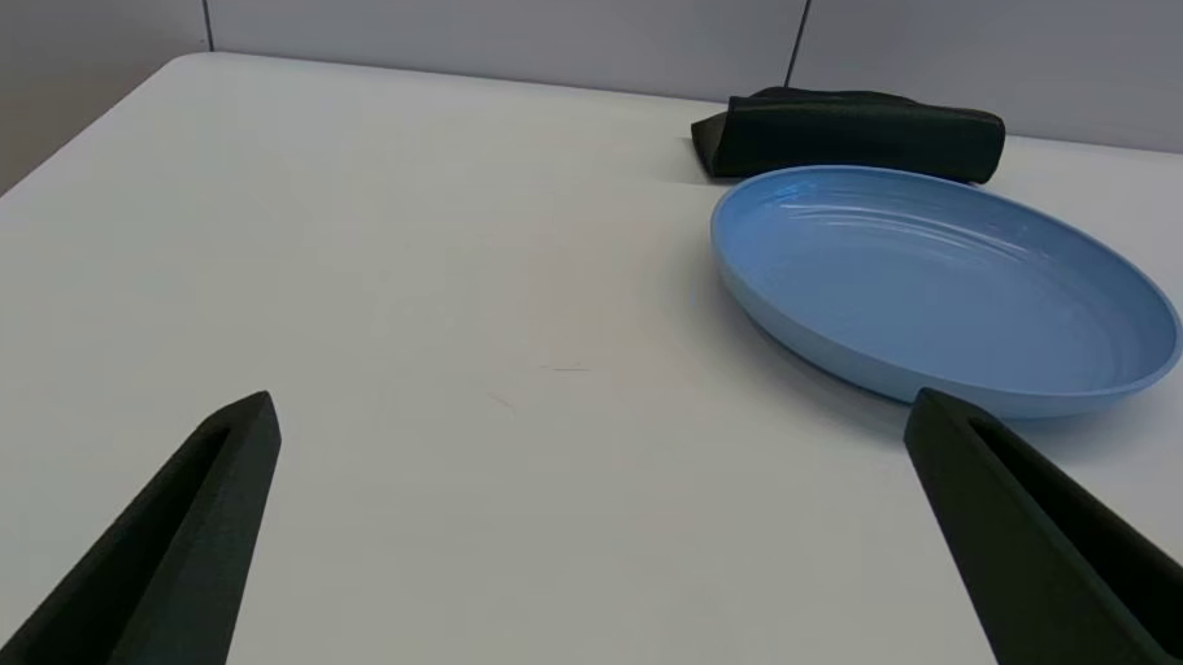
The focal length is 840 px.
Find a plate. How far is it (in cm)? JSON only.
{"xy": [912, 279], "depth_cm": 40.1}
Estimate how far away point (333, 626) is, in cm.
23.3
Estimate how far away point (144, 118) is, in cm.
48.5
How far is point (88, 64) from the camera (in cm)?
57.8
